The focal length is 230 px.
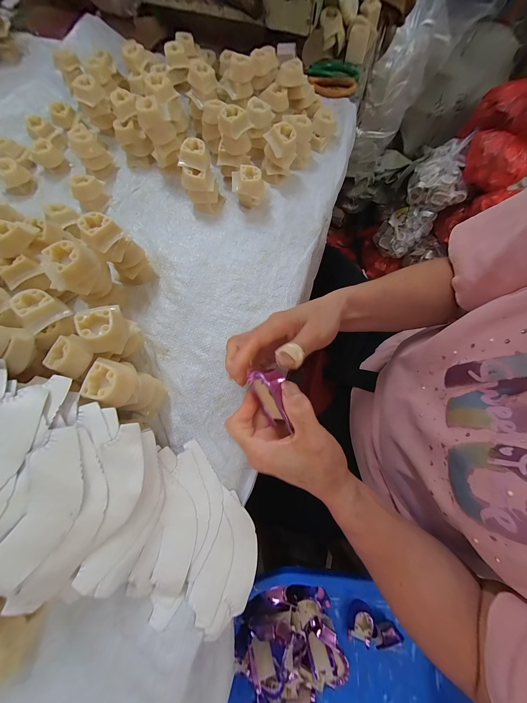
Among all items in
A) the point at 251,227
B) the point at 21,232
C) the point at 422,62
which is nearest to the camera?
the point at 21,232

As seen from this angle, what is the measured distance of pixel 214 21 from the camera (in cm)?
47.1

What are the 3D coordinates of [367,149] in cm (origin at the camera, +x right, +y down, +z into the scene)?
(40.2, -78.0, 88.5)

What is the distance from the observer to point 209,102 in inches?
13.68

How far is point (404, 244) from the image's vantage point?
3.352 ft

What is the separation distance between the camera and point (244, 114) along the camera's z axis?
30.9 centimetres

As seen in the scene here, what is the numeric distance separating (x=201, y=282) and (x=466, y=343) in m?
0.31

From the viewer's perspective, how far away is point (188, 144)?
0.31 metres

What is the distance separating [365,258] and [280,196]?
95.7 cm

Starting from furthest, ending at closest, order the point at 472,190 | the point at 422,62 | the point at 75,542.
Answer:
the point at 472,190, the point at 422,62, the point at 75,542

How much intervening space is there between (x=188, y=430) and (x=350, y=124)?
574mm

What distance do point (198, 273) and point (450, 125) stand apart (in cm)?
141.3

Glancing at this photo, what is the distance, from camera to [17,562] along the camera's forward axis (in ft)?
0.51

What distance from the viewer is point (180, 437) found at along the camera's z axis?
0.832 feet

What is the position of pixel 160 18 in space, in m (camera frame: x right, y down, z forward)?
(-0.220, -0.713, 0.491)

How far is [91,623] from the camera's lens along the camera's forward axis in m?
0.20

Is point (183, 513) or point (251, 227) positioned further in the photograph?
point (251, 227)

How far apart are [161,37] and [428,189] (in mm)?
961

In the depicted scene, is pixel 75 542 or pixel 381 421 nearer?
pixel 75 542

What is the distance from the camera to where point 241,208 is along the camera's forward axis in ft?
1.18

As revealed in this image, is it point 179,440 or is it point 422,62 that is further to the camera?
point 422,62

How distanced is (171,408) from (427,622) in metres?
0.29

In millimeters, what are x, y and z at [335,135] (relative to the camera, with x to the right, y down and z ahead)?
(125, -375, 398)
